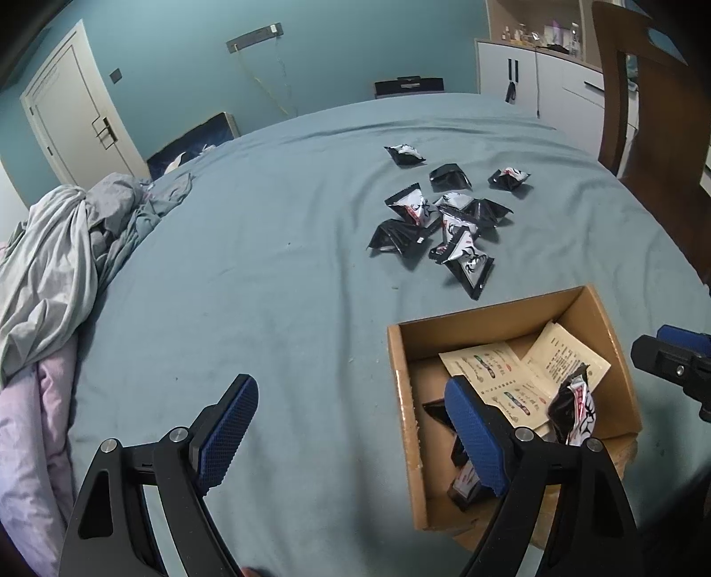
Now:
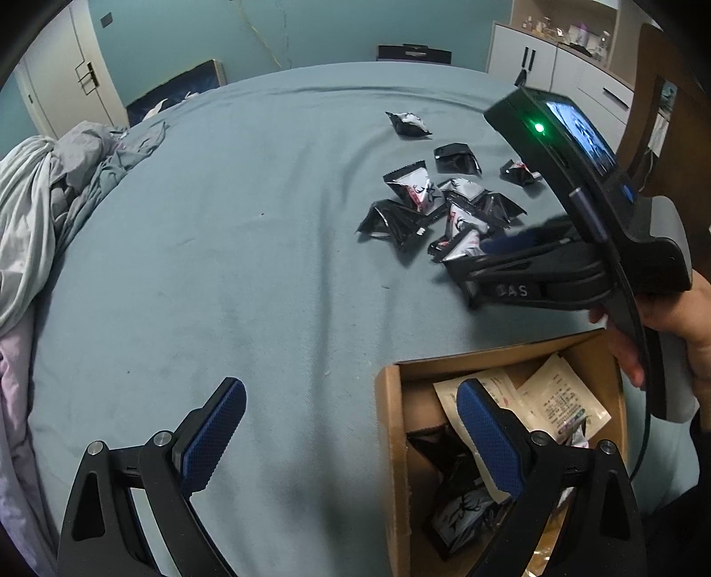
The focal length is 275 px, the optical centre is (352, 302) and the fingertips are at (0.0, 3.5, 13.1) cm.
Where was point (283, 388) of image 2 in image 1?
[316, 377]
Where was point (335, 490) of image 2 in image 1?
[365, 463]
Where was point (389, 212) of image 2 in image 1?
[392, 229]
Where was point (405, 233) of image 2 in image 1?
[407, 243]
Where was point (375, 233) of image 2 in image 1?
[383, 247]
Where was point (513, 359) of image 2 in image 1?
[512, 329]
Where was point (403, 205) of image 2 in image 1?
[404, 222]
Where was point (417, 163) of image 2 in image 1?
[412, 186]
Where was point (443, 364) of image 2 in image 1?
[444, 329]
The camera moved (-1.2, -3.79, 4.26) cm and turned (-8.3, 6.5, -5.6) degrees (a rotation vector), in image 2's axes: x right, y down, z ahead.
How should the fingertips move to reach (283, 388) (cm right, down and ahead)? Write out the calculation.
Same point in image 1: (316, 377)
Lens distortion: small
Without the rotation = (316, 377) rotated by (8.3, -6.5, 5.6) degrees = (280, 331)
Parallax in y = 331 - 388 = -57 px
Pixels from centre = 331 - 302 = 29 px
Depth = (focal length × move down - pixels from centre × move ahead) / parallax = (275 × (-3.79) - 29 × 4.26) / (-57) = (-1042.25 - 123.54) / (-57) = -1165.79 / (-57) = 20.5 cm
Right of the camera ≈ -5.4 cm
Down from the camera ≈ 6.7 cm
Offset = (right, down, depth) - fingertips = (-5.4, 6.7, 20.5) - (0.0, 3.5, 13.1) = (-5.4, 3.2, 7.4) cm
Between the fingers? no
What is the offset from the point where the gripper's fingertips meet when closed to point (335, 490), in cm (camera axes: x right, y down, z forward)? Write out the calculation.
Same point in image 1: (365, 463)
Lens distortion: too large to triangulate
Estimated depth ≈ 16.3 cm
Right of the camera ≈ -1.2 cm
Down from the camera ≈ 13.4 cm
Offset = (right, down, depth) - fingertips = (-1.2, 13.4, 16.3) - (0.0, 3.5, 13.1) = (-1.2, 9.9, 3.2) cm
Between the fingers? no
